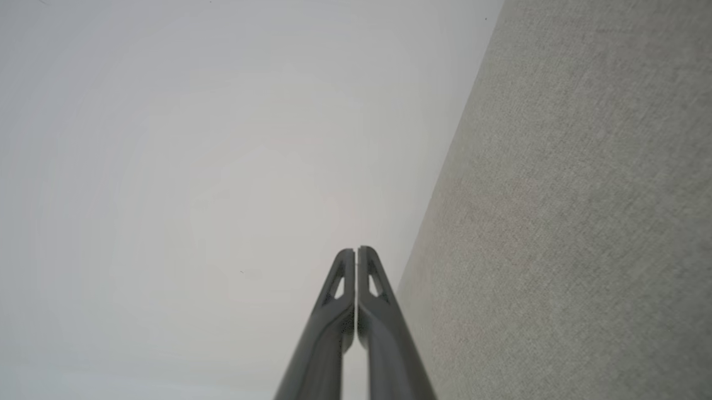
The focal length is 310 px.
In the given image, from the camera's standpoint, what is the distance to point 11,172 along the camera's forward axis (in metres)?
0.511

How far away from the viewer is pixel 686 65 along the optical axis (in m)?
0.128

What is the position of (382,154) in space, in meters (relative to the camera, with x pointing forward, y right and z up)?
(0.571, 0.048, 0.083)

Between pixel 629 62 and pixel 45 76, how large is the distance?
693 millimetres

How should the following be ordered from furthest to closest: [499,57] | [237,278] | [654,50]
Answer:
[237,278]
[499,57]
[654,50]

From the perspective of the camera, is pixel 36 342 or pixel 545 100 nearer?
pixel 545 100

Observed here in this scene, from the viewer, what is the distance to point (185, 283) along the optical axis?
0.655 meters

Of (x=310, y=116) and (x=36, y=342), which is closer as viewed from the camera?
(x=310, y=116)

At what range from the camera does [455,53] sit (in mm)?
513

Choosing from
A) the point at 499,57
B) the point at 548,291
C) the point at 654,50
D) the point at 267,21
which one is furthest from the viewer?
the point at 267,21

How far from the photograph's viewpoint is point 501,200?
0.247 m

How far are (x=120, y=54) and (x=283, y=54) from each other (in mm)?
242

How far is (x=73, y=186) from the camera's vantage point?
0.540 metres

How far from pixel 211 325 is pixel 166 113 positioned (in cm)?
48.2

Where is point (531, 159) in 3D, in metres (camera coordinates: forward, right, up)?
(0.221, 0.123, 0.028)

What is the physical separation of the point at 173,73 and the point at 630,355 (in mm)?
591

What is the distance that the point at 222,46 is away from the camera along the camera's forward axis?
467mm

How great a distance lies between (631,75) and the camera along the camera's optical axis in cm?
15.3

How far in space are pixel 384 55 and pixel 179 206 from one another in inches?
17.80

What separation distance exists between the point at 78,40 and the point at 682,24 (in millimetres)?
649

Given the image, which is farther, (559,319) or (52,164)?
(52,164)

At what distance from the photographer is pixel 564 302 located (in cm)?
17.3

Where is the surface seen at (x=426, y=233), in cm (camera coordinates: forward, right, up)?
(41.2, 9.2, -4.4)
